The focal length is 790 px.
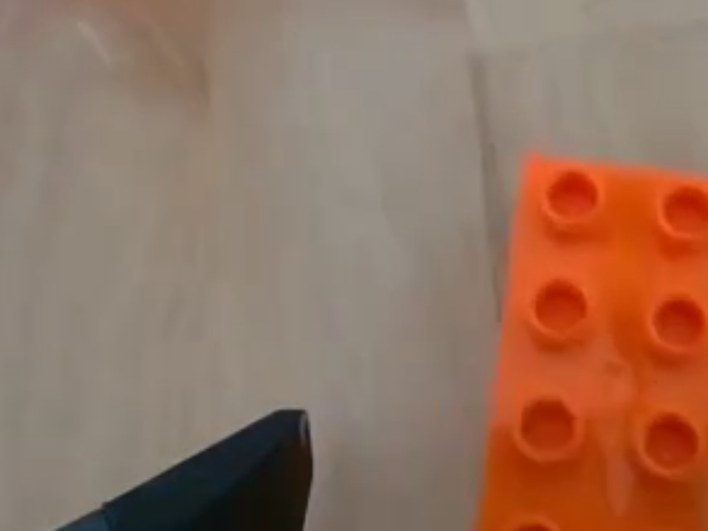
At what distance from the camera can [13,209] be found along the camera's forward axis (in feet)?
0.480

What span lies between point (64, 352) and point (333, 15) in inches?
2.97

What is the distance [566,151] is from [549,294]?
0.038 metres

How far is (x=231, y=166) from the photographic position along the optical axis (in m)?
0.142

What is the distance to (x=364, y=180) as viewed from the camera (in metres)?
0.138

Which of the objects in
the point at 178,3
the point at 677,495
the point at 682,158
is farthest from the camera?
the point at 178,3

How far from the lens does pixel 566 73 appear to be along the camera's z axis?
13.8cm

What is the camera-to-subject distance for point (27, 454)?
132 millimetres

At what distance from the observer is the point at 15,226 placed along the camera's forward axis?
0.477 ft

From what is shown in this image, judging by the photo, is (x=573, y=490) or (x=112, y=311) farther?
(x=112, y=311)

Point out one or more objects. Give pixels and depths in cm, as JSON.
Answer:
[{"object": "orange eight-stud brick", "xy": [609, 423], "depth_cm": 9.9}]

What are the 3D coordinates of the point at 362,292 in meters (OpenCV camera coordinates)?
(0.002, 0.005, 0.132)

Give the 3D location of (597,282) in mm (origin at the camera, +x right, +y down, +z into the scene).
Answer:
(34, 2, 105)

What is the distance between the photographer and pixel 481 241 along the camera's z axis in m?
0.131

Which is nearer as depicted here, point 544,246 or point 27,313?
point 544,246

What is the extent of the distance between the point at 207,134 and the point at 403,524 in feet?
0.248

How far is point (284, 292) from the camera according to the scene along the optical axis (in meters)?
0.134
